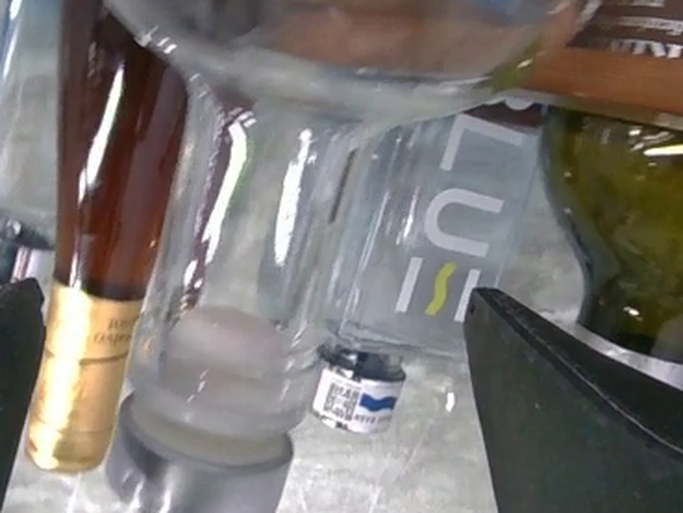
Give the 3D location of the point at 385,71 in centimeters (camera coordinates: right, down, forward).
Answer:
(0.7, -2.8, 12.2)

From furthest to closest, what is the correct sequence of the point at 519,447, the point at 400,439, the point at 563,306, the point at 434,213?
the point at 400,439, the point at 563,306, the point at 434,213, the point at 519,447

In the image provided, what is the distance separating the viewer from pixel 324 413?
0.290 m

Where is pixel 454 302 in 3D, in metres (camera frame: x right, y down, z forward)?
(0.037, 0.015, 0.276)

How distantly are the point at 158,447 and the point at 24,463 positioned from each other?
336 millimetres

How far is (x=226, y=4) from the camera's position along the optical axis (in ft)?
0.384

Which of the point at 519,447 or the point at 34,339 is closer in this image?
the point at 519,447

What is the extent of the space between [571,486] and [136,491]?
7.7 cm

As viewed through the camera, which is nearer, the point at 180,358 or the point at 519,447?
the point at 519,447

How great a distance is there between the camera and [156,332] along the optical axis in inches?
5.50

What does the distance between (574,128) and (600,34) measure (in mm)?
23

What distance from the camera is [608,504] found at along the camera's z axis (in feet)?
0.278

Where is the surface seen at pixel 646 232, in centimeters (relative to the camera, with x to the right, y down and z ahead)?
(6.6, -0.6, 18.1)

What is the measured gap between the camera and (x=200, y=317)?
5.39 inches

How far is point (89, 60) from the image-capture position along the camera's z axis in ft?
0.735

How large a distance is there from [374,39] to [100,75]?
0.130 metres

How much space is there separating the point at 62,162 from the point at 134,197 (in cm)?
2.6

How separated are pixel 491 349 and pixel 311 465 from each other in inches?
10.82

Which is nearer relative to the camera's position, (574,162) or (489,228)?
(574,162)

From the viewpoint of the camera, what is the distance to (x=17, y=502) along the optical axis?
17.14 inches

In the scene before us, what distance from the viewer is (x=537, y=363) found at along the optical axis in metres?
0.105

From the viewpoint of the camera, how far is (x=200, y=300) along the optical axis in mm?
137

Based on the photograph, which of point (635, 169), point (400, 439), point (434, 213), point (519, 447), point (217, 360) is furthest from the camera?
point (400, 439)
